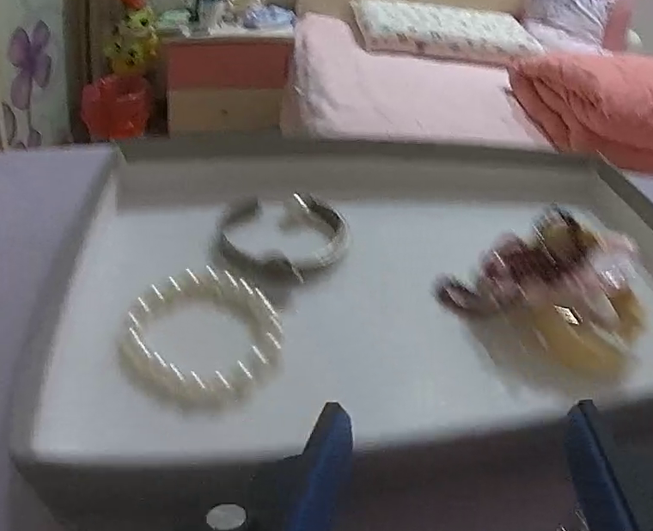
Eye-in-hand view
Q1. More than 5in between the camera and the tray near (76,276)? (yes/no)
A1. Yes

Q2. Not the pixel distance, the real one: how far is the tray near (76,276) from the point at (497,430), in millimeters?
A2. 183

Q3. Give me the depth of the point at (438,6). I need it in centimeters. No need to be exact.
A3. 192

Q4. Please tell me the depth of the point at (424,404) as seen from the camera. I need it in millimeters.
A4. 198

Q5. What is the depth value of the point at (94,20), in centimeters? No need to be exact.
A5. 179

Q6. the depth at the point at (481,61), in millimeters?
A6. 1660

